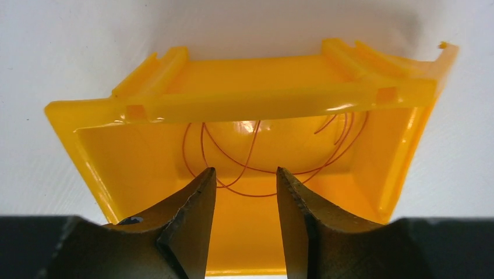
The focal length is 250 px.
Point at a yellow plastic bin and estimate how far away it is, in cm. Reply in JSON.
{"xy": [321, 114], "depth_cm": 9.3}
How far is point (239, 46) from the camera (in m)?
0.155
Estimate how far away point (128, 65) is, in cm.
16.2
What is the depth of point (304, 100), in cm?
8.9
